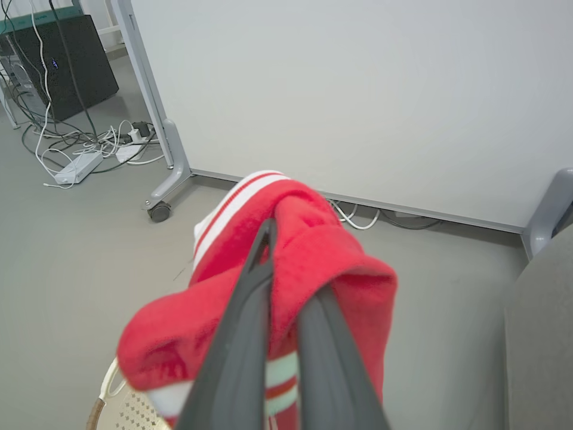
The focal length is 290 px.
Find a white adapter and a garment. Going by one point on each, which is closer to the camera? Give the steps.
White adapter: at (85, 163), depth ≈ 113.5 cm
Garment: at (307, 261), depth ≈ 7.0 cm
Comparison: 7.0 < 113.5
Closer to the camera: garment
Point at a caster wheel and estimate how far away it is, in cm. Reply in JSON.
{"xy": [159, 214], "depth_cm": 84.9}
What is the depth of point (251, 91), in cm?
68.4
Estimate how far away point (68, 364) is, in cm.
55.8
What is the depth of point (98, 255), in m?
0.778
